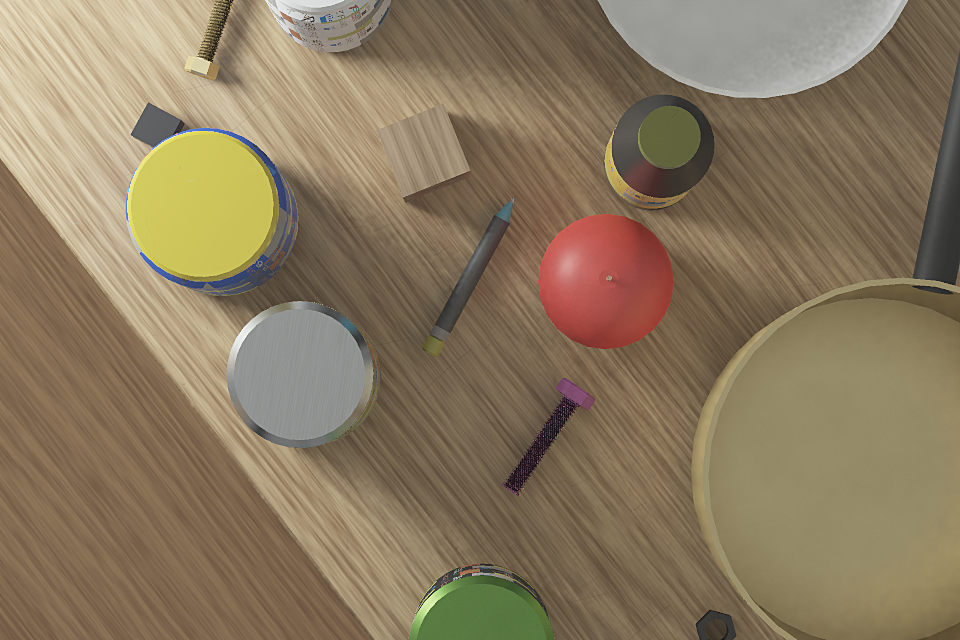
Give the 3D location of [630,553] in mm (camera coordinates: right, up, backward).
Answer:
(81, -126, -1492)

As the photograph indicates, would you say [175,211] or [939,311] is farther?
[939,311]

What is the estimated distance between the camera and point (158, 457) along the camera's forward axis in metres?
2.26

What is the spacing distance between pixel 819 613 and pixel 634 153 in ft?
0.94

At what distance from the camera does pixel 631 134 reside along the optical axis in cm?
137.4

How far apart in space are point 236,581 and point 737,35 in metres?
0.91

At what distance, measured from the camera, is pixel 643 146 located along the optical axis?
1347mm

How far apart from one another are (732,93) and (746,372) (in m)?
0.15

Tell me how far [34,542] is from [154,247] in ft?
3.02

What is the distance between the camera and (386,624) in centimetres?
149.1

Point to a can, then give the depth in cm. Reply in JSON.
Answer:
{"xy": [303, 375], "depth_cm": 138.5}

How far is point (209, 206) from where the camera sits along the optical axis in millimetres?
1382

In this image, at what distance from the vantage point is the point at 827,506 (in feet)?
4.88

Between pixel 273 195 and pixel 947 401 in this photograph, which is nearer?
pixel 273 195

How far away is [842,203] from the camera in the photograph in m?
1.50

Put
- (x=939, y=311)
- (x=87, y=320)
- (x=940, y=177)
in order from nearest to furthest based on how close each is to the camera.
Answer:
1. (x=940, y=177)
2. (x=939, y=311)
3. (x=87, y=320)

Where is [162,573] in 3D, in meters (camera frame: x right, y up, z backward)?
(-0.260, -0.207, -2.253)

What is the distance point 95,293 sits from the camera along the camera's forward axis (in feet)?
7.41

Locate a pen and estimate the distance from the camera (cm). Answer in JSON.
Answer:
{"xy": [468, 280], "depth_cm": 148.7}
